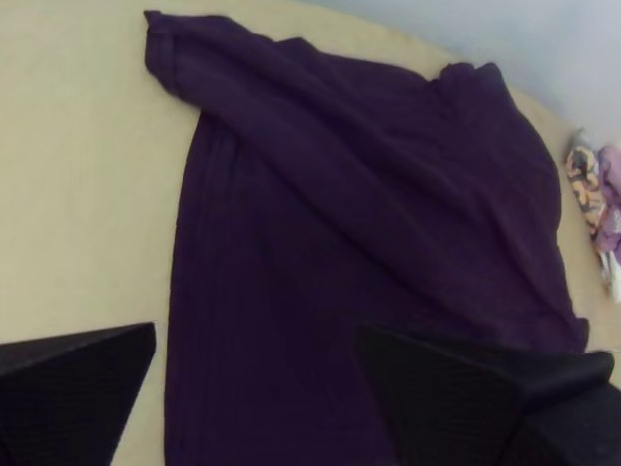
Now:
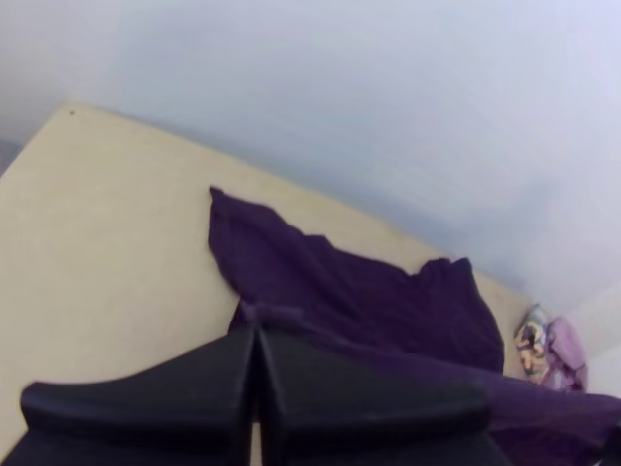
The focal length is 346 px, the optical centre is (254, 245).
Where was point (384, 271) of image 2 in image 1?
[394, 76]
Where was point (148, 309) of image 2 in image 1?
[80, 176]
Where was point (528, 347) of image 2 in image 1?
[580, 177]
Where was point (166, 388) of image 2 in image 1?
on the gripper
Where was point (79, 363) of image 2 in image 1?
[12, 270]
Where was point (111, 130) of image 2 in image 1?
[26, 8]
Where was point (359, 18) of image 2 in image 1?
out of view
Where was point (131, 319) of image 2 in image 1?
[61, 195]
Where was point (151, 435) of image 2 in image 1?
on the gripper
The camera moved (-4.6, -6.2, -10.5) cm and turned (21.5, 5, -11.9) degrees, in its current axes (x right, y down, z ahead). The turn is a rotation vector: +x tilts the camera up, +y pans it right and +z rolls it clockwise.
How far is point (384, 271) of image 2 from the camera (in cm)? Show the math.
Match in image 1: (394, 76)
Lens distortion: too large to triangulate
Depth: about 50.1 cm
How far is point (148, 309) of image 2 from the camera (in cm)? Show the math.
Match in image 1: (80, 176)
Lens distortion: too large to triangulate
Depth: about 35.8 cm
